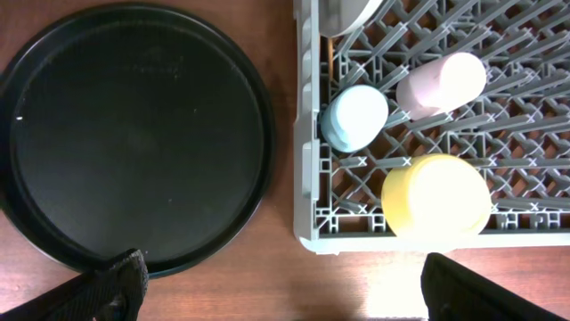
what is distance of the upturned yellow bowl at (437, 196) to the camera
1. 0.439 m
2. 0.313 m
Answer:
2
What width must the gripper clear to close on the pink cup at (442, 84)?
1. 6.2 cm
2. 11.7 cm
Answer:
1
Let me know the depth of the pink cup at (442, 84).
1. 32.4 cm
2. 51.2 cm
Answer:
1
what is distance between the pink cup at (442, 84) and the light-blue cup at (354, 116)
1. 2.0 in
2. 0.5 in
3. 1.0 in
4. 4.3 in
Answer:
4
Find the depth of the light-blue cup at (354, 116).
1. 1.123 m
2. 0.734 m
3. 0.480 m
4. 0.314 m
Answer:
4
